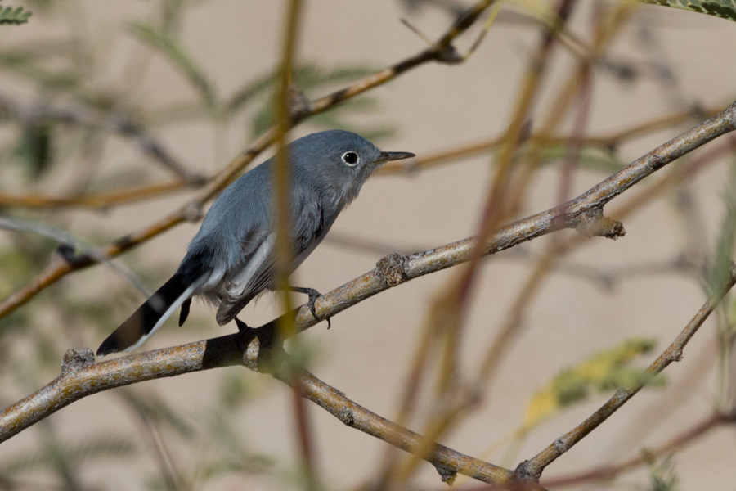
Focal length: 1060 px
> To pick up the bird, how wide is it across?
About 41 mm
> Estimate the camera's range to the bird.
About 276 mm
